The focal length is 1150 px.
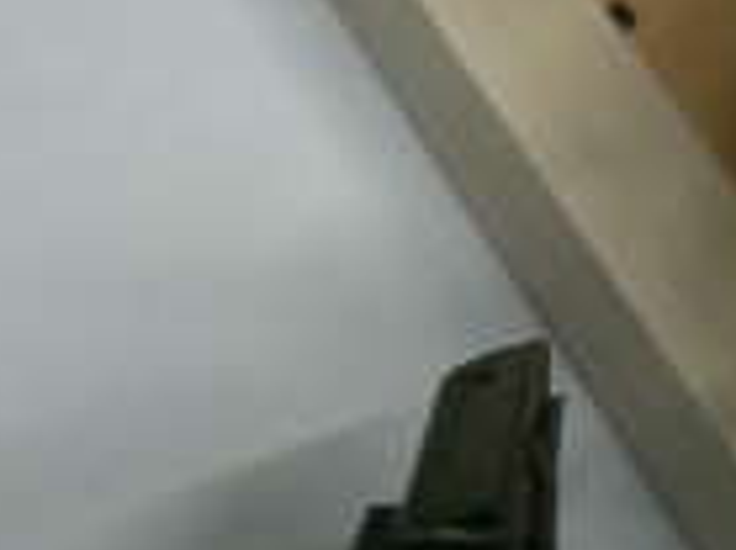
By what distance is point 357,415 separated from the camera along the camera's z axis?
14.0 centimetres

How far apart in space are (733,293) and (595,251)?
0.054ft

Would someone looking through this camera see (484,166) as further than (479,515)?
Yes

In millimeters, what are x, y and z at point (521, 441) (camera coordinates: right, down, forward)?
(11, 12, 84)

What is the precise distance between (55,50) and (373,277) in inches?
2.10

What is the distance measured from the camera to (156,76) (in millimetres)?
166

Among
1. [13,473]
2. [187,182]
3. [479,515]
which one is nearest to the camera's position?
[479,515]

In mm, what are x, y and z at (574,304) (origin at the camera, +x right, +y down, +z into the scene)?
(24, 3, 135)

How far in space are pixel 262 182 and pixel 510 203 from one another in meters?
0.03

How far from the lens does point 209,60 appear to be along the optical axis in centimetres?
16.9

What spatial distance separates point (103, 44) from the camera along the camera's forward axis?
0.17 metres

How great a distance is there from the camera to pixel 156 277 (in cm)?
14.8

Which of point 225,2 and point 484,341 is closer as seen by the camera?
point 484,341

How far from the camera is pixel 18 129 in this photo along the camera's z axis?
158 mm

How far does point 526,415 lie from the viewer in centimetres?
8.9

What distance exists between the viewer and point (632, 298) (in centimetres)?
12.2

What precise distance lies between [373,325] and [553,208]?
29 millimetres

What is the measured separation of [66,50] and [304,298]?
0.161 feet

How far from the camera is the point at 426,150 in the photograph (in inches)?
6.46

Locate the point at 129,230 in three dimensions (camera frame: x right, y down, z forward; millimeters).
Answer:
(-29, -5, 152)

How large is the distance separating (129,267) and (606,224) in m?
0.06

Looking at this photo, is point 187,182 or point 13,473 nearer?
point 13,473

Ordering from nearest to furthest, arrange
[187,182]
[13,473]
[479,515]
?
[479,515]
[13,473]
[187,182]
